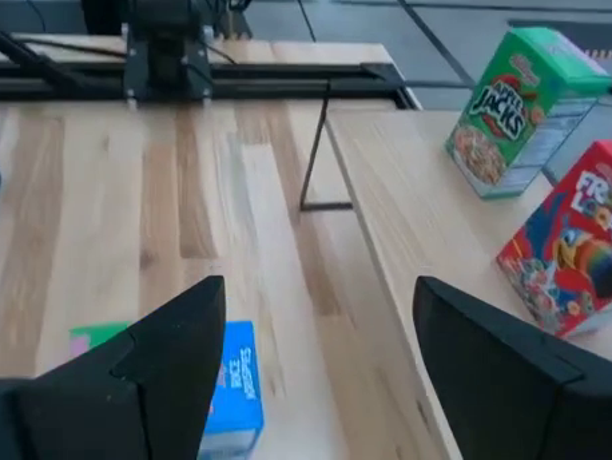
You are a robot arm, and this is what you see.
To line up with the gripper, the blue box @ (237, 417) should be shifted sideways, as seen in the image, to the right.
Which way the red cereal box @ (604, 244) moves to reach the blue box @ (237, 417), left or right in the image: left.
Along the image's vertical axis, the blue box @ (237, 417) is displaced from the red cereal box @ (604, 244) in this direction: down.
